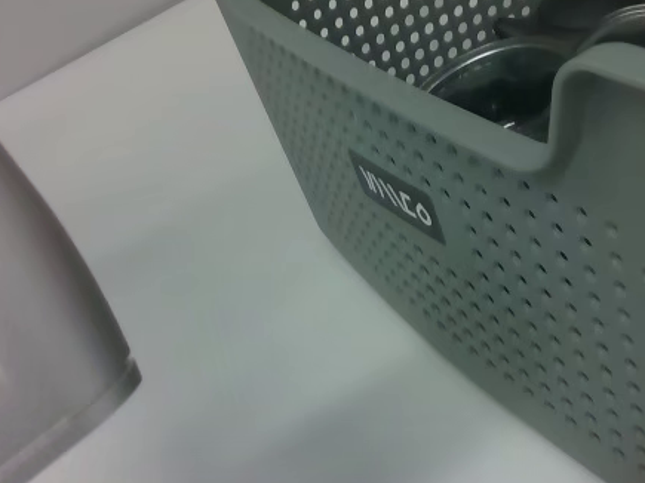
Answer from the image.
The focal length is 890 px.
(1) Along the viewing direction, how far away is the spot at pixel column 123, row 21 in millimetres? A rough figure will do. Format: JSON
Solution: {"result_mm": 793}
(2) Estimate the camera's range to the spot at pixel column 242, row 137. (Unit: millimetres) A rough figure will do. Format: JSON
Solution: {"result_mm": 595}
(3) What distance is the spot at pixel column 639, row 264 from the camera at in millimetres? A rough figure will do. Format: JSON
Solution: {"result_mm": 213}
